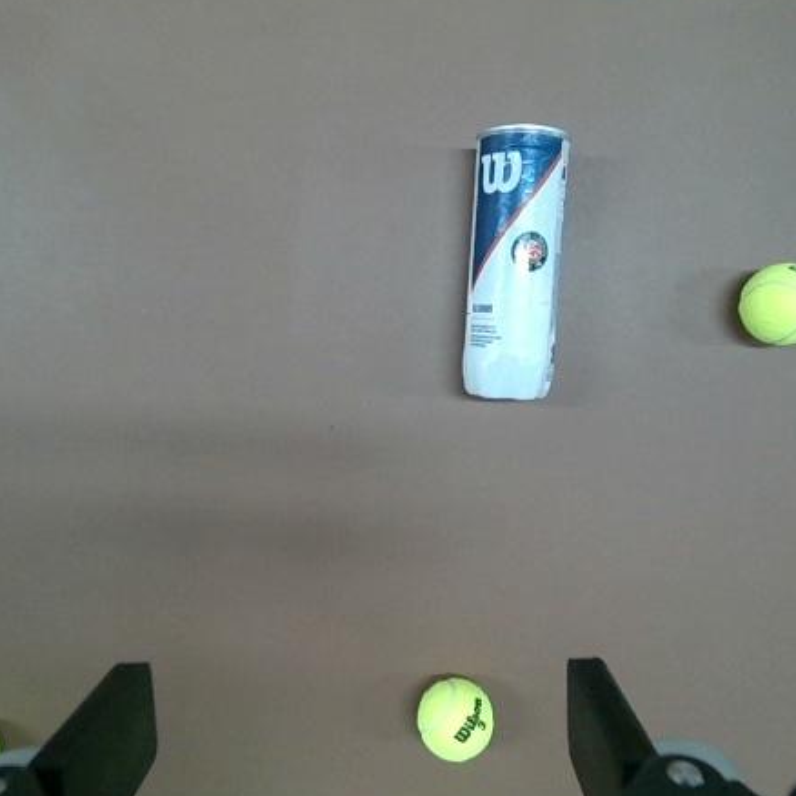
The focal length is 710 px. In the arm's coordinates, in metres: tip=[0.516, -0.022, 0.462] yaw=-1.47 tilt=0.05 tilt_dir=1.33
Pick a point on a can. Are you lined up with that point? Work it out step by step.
Can: at (517, 262)
Going straight down, the gripper lands at: (414, 428)
Error right in the picture ≈ 0.082 m
Error up in the picture ≈ 0.135 m
Picture right, in the arm's axes = (cos(yaw), sin(yaw)) = (cos(-1.47), sin(-1.47)) = (0.101, -0.995)
Picture up, in the arm's axes = (-sin(yaw), cos(yaw)) = (0.995, 0.101)
Move = error right * picture right + error up * picture up = 0.082 * (0.101, -0.995) + 0.135 * (0.995, 0.101) = (0.143, -0.068) m
Goal = tip + move = (0.516, -0.022) + (0.143, -0.068) = (0.659, -0.090) m
Length of the move = sqrt(0.143^2 + (-0.068)^2) = 0.158 m
Lined up (within 0.02 m)? 0.158 >= 0.02, so no
